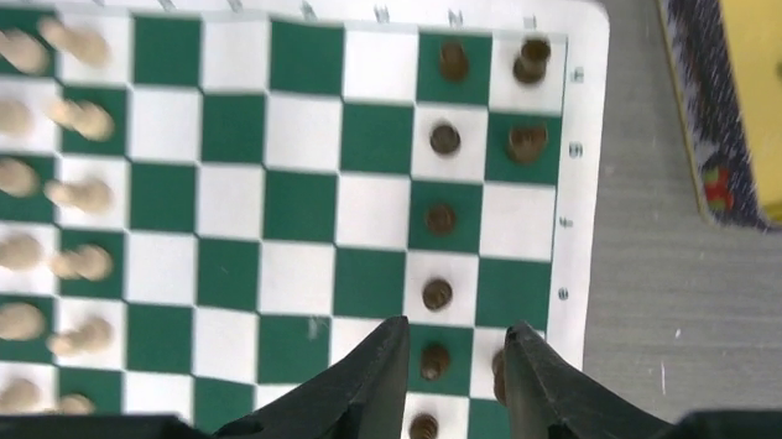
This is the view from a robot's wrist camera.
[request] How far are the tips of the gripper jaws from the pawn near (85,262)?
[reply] The gap is 22.1 cm.
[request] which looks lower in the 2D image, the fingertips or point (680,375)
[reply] In the 2D image, point (680,375) appears lower than the fingertips.
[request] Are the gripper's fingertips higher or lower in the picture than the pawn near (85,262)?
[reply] In the picture, the gripper's fingertips appear lower than the pawn near (85,262).
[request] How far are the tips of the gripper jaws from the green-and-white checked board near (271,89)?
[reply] The gap is 18.7 cm.
